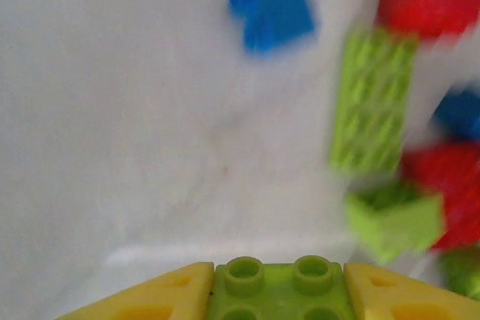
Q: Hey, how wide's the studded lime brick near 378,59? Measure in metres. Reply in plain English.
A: Something like 0.031 m.
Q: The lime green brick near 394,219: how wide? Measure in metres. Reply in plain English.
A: 0.040 m wide.
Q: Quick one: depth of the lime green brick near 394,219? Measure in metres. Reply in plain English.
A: Close to 0.154 m.
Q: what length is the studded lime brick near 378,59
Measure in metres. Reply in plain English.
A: It's 0.064 m long.
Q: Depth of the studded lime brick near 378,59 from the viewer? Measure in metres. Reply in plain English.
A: That's 0.163 m.
